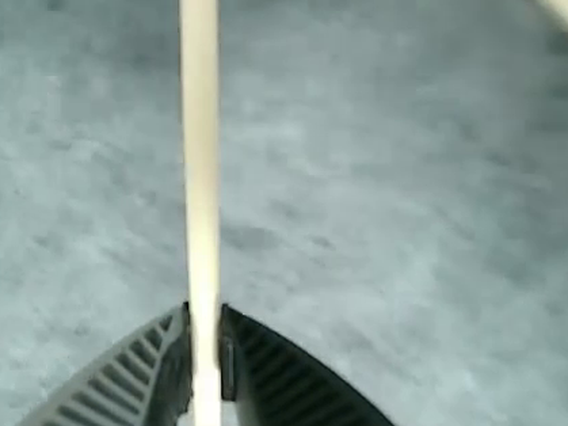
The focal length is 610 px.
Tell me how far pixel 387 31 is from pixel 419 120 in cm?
2.5

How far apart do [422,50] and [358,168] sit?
0.106 ft

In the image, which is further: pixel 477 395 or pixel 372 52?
pixel 477 395

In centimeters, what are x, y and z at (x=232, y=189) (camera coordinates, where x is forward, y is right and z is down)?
(15.8, -1.3, -0.6)

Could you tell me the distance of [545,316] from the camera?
0.196 metres

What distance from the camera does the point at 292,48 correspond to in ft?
0.467

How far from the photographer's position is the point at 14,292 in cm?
16.0

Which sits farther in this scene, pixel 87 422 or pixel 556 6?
pixel 556 6

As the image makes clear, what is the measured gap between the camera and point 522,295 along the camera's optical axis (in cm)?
19.0

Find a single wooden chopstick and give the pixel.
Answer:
(198, 147)

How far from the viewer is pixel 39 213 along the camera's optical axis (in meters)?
0.151

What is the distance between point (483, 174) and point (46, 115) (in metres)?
0.112

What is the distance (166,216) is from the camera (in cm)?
15.8

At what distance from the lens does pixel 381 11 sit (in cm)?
14.2

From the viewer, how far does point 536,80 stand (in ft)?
0.521

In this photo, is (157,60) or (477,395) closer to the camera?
(157,60)

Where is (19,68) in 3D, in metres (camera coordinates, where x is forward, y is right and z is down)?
(0.134, -0.058, -0.032)

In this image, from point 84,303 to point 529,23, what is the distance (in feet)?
0.435
